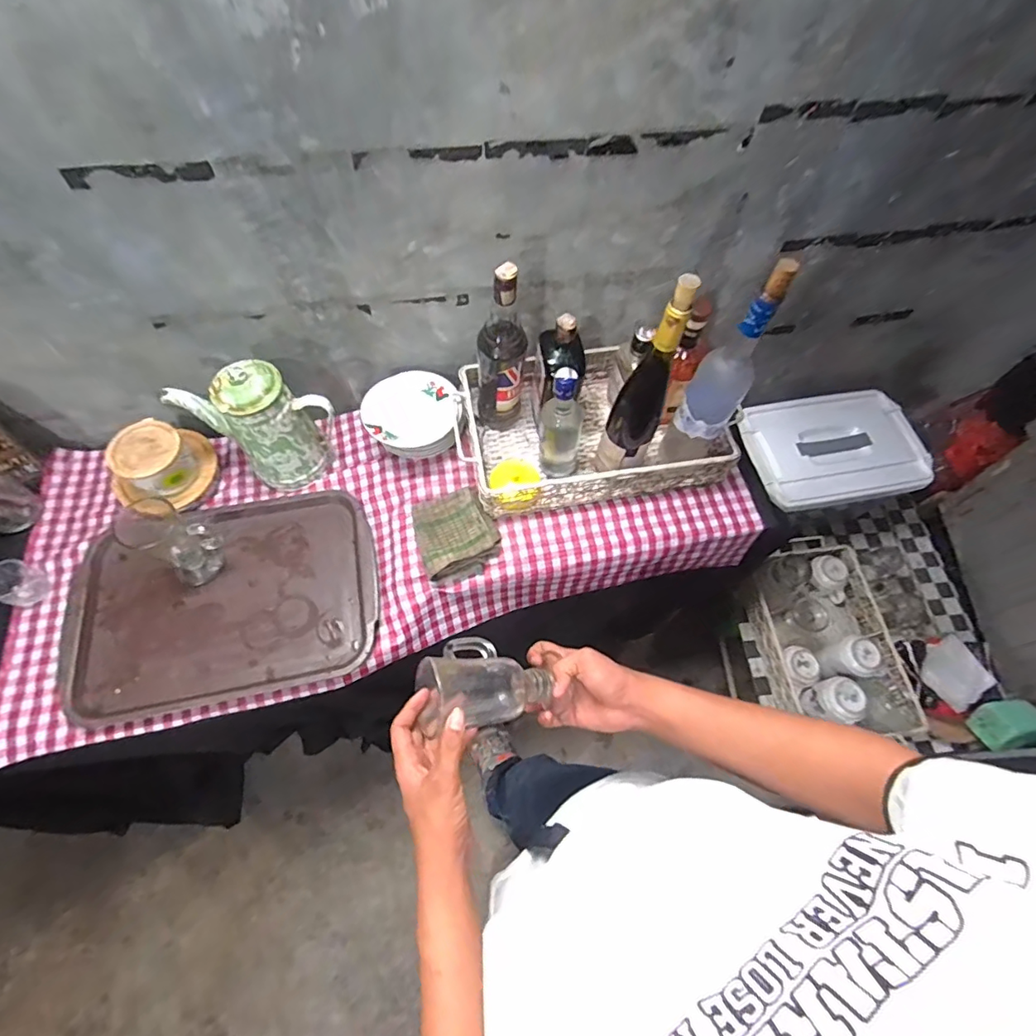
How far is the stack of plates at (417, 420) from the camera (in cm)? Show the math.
Edge pixels: (360, 414), (461, 414)
Physical size ~ 17.0 cm
Size in pixels = 461 - 360 = 101 px
Focal length ~ 510 px
Distance = focal length * physical size / size in pixels = 510 * 17.0 / 101 = 85.8 cm
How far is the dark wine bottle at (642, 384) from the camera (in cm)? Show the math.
Edge pixels: (684, 274), (616, 470)
Physical size ~ 28.1 cm
Size in pixels = sqrt((684 - 616)**2 + (470 - 274)**2) = 207 px
Distance = focal length * physical size / size in pixels = 510 * 28.1 / 207 = 69.2 cm
